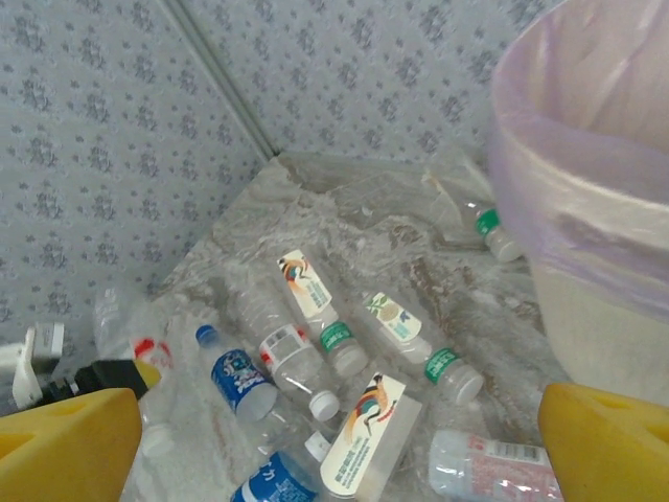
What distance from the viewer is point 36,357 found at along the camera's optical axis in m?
0.37

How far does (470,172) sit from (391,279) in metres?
0.23

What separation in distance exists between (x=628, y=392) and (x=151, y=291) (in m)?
0.81

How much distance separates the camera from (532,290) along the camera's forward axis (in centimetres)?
48.7

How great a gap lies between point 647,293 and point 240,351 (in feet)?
1.53

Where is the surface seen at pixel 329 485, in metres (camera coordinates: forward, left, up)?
(0.378, 0.006, -0.219)

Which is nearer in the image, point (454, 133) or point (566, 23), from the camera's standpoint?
point (566, 23)

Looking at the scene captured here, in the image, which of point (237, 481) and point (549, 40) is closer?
point (549, 40)

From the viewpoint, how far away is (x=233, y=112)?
89.8cm

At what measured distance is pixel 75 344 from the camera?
2.482 feet

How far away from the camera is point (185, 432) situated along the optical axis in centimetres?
55.6

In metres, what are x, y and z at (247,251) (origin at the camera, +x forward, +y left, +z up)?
(0.755, 0.164, 0.000)

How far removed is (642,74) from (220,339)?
57.7cm

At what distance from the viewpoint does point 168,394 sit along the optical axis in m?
0.59

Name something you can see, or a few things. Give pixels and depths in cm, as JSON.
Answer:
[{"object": "bin", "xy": [596, 314], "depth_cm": 25.3}]

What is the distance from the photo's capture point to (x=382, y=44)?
0.59 meters

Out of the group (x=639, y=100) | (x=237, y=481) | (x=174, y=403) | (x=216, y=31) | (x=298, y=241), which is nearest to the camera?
(x=639, y=100)

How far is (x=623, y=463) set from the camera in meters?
0.07
